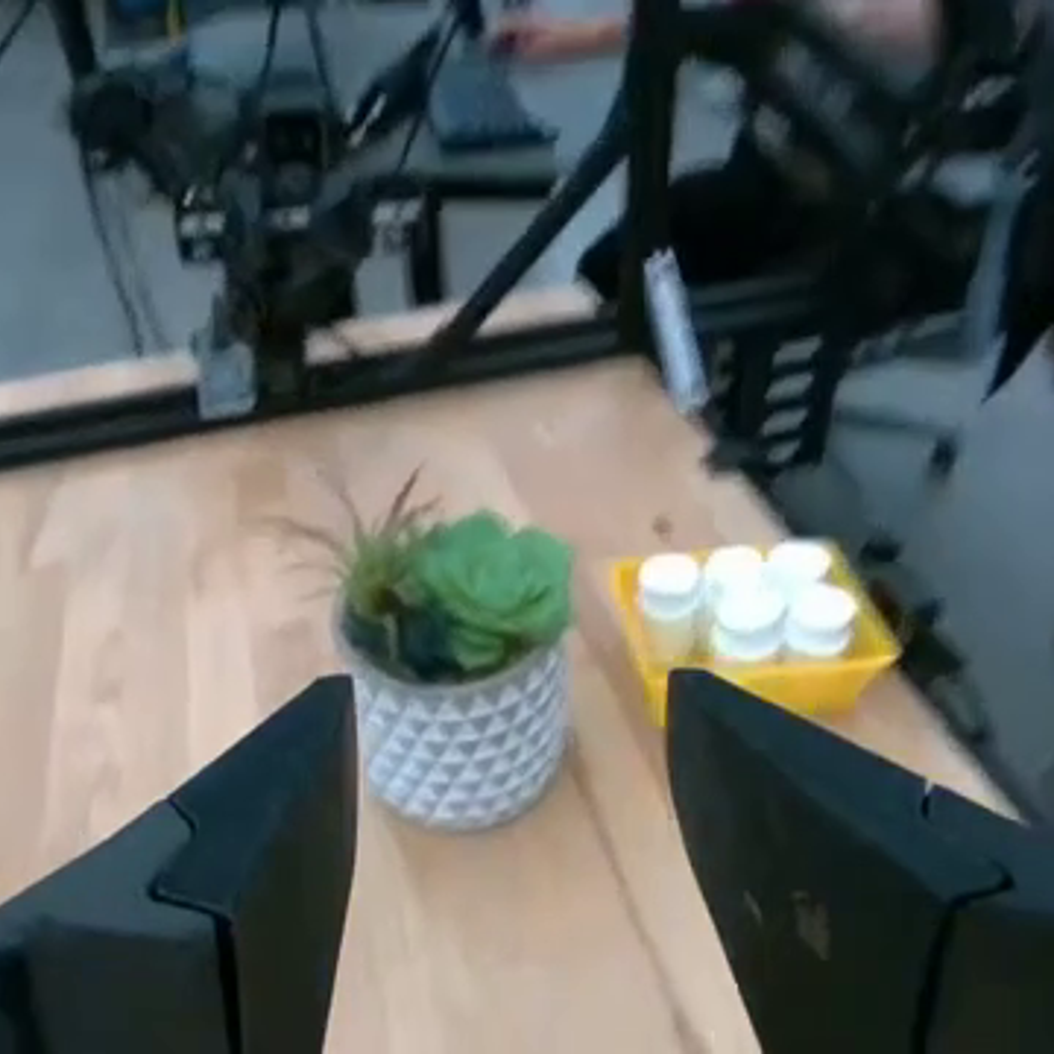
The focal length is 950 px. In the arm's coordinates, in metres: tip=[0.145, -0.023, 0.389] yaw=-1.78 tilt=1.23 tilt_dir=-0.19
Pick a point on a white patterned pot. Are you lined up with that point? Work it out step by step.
White patterned pot: at (455, 745)
Where the gripper would land, going straight down: below the picture
Error right in the picture ~ -0.010 m
Error up in the picture ~ 0.247 m
Picture right, in the arm's axes = (cos(yaw), sin(yaw)) = (cos(-1.78), sin(-1.78)) = (-0.208, -0.978)
Picture up, in the arm's axes = (-sin(yaw), cos(yaw)) = (0.978, -0.208)
Move = error right * picture right + error up * picture up = -0.010 * (-0.208, -0.978) + 0.247 * (0.978, -0.208) = (0.244, -0.042) m
Goal = tip + move = (0.145, -0.023) + (0.244, -0.042) = (0.389, -0.065) m
Distance to move = sqrt(0.244**2 + (-0.042)**2) = 0.248 m
Lined up (within 0.02 m)? 0.248 >= 0.02, so no
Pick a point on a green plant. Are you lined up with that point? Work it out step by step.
Green plant: at (464, 595)
Where the gripper would land, going straight down: below the picture
Error right in the picture ~ -0.001 m
Error up in the picture ~ 0.284 m
Picture right, in the arm's axes = (cos(yaw), sin(yaw)) = (cos(-1.78), sin(-1.78)) = (-0.208, -0.978)
Picture up, in the arm's axes = (-sin(yaw), cos(yaw)) = (0.978, -0.208)
Move = error right * picture right + error up * picture up = -0.001 * (-0.208, -0.978) + 0.284 * (0.978, -0.208) = (0.278, -0.058) m
Goal = tip + move = (0.145, -0.023) + (0.278, -0.058) = (0.423, -0.081) m
Distance to move = sqrt(0.278**2 + (-0.058)**2) = 0.284 m
Lined up (within 0.02 m)? 0.284 >= 0.02, so no
